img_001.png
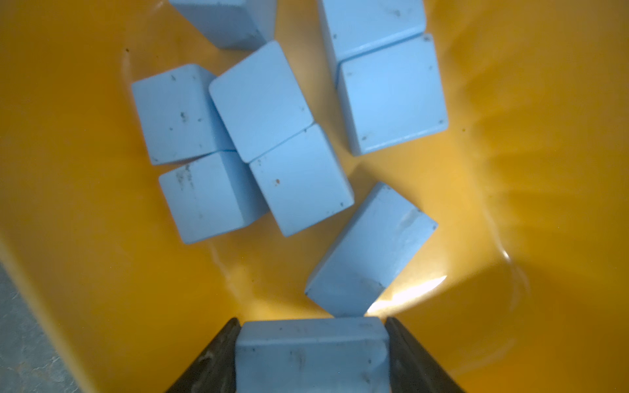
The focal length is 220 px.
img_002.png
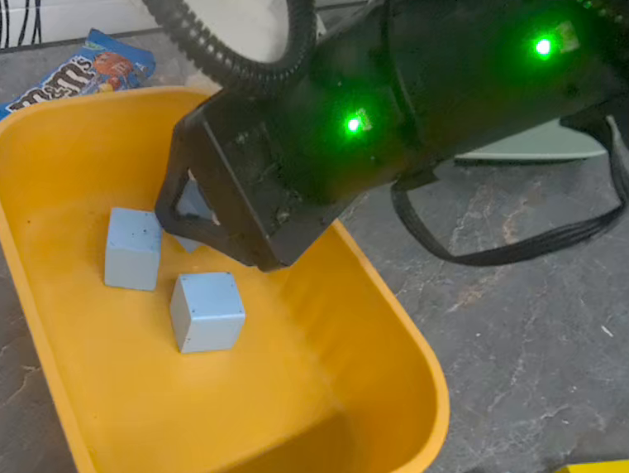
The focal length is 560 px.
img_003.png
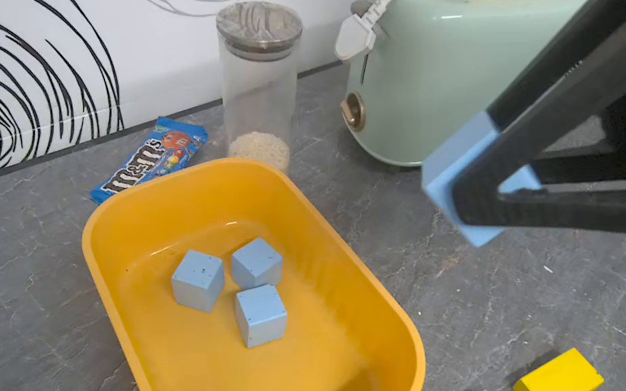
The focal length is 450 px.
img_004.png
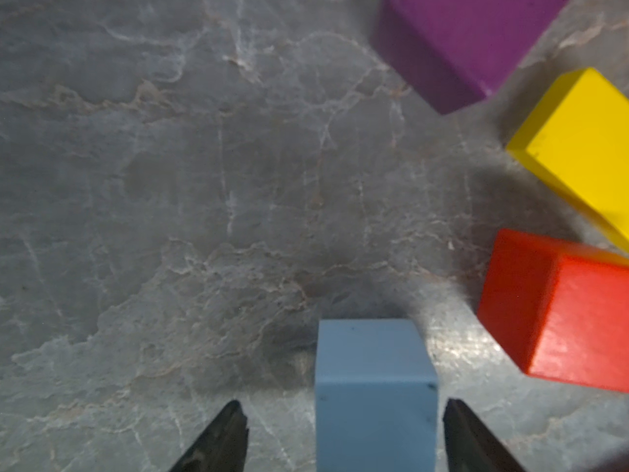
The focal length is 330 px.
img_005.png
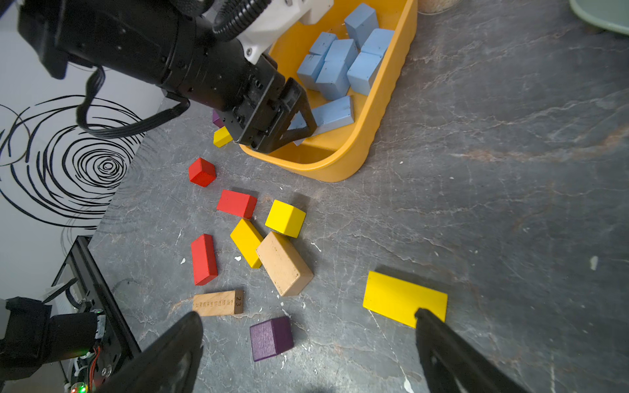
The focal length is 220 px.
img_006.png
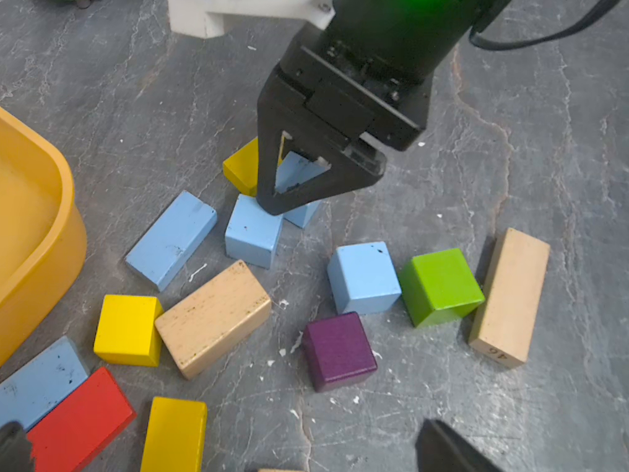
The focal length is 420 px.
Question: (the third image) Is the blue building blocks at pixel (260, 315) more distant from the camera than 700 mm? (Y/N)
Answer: N

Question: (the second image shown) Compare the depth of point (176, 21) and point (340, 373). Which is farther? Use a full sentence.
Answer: Seen from the camera, of point (176, 21) and point (340, 373) the further one is point (340, 373).

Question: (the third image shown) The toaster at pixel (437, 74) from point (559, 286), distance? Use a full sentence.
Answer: Measured in 3D, the distance from the toaster at pixel (437, 74) to point (559, 286) is 215 mm.

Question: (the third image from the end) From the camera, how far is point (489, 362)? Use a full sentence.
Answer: In camera coordinates, point (489, 362) has a depth of 106 mm.

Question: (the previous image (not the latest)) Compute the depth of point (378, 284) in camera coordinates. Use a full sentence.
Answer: The camera depth at point (378, 284) is 190 mm.

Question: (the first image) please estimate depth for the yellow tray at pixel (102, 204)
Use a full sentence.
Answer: From the lens, the yellow tray at pixel (102, 204) is about 93 mm away.

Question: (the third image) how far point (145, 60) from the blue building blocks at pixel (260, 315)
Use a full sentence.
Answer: distance from point (145, 60) to the blue building blocks at pixel (260, 315) is roughly 347 mm

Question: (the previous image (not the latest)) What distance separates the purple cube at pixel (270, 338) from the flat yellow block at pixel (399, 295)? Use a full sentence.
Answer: The Euclidean distance from the purple cube at pixel (270, 338) to the flat yellow block at pixel (399, 295) measures 122 mm.

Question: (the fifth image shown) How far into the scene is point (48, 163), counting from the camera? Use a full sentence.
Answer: The camera sees point (48, 163) at a depth of 502 mm.

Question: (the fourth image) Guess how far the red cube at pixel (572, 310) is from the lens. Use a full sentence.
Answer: The red cube at pixel (572, 310) has a depth from the camera of 71 mm.

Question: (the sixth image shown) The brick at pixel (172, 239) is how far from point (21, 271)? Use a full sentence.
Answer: distance from point (21, 271) to the brick at pixel (172, 239) is roughly 92 mm

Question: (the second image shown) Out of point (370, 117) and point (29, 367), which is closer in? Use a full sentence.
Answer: Comparing point (370, 117) with point (29, 367), the nearer to the camera is point (370, 117).

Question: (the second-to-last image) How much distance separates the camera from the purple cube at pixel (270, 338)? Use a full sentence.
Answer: The estimated depth of the purple cube at pixel (270, 338) from the camera is 206 mm.

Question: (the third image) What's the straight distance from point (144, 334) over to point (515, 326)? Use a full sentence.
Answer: The real-world distance between point (144, 334) and point (515, 326) is approximately 302 mm.

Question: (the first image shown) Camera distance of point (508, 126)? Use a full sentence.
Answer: Point (508, 126) is at a depth of 83 mm.

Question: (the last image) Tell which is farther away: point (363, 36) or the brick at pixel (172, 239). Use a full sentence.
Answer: Seen from the camera, of point (363, 36) and the brick at pixel (172, 239) the further one is the brick at pixel (172, 239).

